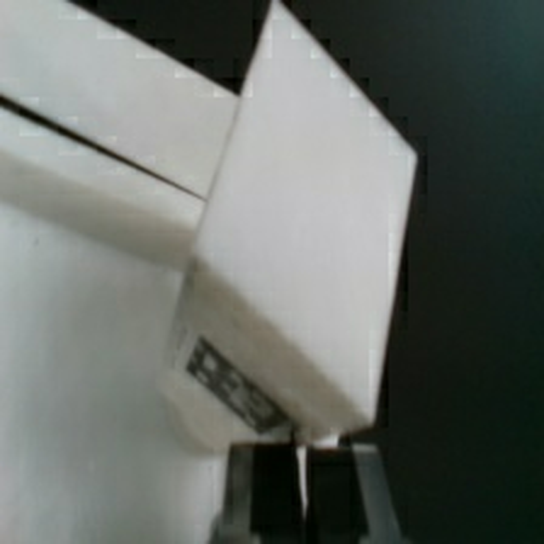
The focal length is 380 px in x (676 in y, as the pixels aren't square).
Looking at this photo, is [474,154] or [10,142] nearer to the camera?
[10,142]

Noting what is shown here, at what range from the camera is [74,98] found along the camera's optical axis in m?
0.115

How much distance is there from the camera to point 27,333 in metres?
0.149

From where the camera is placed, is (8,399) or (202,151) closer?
(202,151)

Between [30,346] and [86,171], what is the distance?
0.196ft

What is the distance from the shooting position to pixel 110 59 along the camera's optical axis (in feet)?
0.375

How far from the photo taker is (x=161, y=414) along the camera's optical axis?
0.158 m

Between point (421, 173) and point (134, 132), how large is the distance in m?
0.107

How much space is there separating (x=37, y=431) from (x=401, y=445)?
0.151 metres

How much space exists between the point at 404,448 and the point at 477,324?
0.139 ft

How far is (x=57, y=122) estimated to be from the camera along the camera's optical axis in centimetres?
11.7

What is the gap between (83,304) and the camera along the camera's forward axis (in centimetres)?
15.0

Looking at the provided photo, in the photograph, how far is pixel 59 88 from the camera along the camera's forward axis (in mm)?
115

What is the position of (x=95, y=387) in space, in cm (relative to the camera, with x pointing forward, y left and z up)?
(15.4, 7.2, -2.7)

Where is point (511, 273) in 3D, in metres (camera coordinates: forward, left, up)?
(0.160, -0.098, -0.001)

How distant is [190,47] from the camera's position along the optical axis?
0.142 m

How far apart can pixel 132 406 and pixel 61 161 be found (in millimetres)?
64

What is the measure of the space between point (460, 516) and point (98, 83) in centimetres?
17.4

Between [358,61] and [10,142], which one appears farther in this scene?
[358,61]

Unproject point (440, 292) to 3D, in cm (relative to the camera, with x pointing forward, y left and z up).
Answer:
(16.0, -6.8, -0.6)

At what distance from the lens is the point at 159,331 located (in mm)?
153
